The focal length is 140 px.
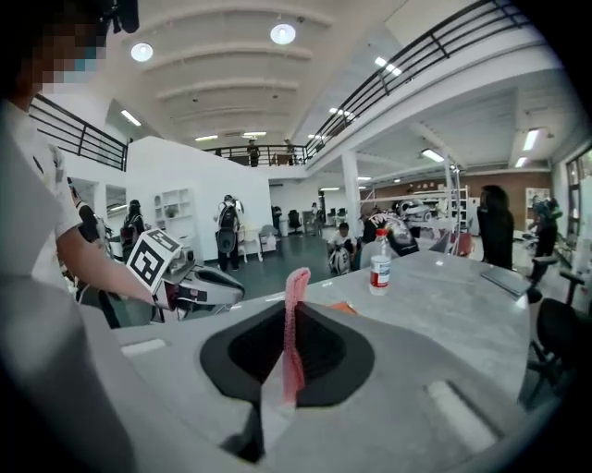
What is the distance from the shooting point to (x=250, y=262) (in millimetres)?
3107

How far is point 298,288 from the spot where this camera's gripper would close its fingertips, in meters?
0.016

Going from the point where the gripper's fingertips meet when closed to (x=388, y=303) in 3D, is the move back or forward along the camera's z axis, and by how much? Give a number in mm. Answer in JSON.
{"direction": "forward", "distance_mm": 263}

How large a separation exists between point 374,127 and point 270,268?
3.423 m

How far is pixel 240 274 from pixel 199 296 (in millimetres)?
2571

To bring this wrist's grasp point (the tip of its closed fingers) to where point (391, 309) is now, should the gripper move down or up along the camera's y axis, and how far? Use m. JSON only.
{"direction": "down", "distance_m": 0.179}

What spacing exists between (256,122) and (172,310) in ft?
22.001

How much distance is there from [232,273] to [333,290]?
251.6 cm

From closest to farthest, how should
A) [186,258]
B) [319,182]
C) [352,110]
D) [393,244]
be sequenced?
[186,258]
[393,244]
[352,110]
[319,182]

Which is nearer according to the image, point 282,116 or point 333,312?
point 333,312

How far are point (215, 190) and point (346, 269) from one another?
323.2cm

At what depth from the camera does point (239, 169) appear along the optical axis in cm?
317.9

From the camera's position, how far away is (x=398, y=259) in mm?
682

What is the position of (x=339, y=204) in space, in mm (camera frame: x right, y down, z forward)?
(1817, -1084, 5154)

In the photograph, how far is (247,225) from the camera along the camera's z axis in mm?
3352

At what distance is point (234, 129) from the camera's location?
15.167ft

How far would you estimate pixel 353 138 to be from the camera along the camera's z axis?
102.31 inches

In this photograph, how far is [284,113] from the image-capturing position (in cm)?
477.1

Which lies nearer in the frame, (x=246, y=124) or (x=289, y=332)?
(x=289, y=332)

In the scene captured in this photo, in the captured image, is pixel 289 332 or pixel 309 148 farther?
pixel 309 148

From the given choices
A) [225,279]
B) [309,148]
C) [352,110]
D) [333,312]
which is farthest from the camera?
[309,148]

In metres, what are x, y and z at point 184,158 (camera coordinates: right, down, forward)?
(-2.563, -1.771, 2.605)

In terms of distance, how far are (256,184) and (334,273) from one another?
273.9 cm

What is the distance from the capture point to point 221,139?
15.054ft

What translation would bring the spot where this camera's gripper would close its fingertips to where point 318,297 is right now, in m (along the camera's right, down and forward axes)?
(0.102, 0.181, 0.372)

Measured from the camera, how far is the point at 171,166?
8.211 feet

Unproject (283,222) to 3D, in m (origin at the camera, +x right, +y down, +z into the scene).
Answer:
(-0.340, -0.402, 5.240)
